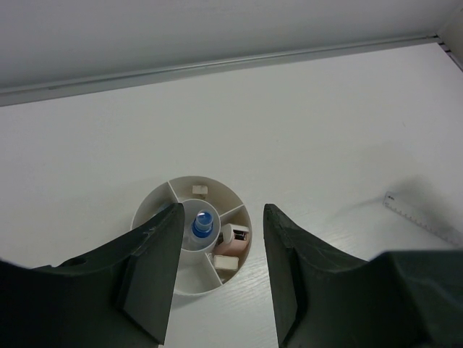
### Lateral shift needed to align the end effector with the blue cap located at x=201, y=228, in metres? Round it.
0.03 to the left

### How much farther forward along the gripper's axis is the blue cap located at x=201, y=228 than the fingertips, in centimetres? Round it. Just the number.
6

